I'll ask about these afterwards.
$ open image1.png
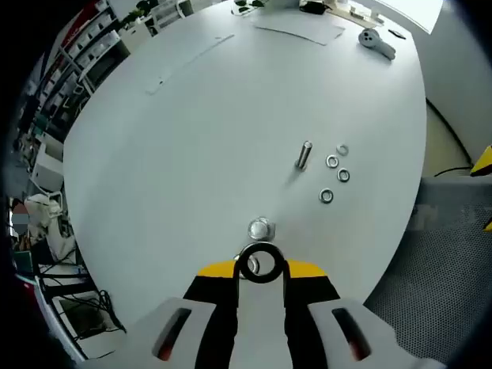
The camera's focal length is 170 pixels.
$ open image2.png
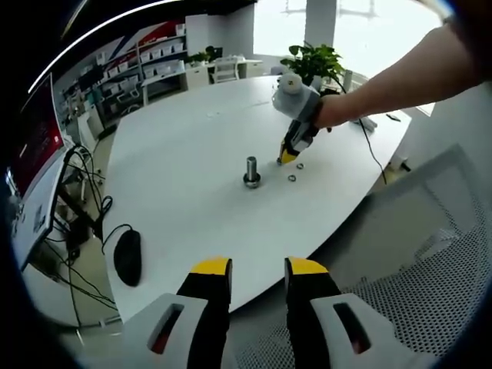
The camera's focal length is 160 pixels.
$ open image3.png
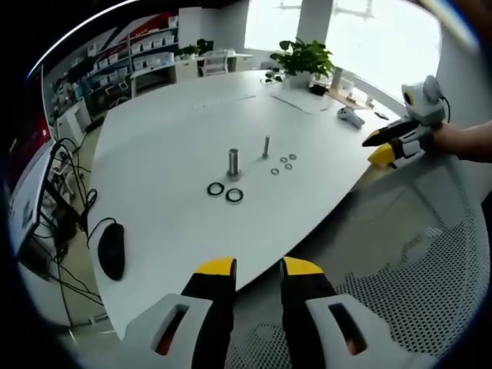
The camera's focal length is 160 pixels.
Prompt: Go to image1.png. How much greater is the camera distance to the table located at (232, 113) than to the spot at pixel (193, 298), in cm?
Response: 19.4 cm.

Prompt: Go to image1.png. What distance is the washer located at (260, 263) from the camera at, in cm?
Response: I'd say 19.2 cm.

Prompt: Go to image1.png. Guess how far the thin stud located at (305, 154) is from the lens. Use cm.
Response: I'd estimate 17.3 cm.

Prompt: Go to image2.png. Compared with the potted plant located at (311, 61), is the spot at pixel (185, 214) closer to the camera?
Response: Yes

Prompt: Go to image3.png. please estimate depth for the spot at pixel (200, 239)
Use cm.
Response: Approximately 25.0 cm.

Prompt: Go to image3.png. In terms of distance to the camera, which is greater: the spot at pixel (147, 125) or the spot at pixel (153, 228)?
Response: That's the spot at pixel (147, 125).

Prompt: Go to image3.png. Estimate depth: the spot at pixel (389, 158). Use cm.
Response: Its depth is about 18.5 cm.

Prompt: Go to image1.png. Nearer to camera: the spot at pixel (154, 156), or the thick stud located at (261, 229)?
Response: It looks like the thick stud located at (261, 229) is nearer.

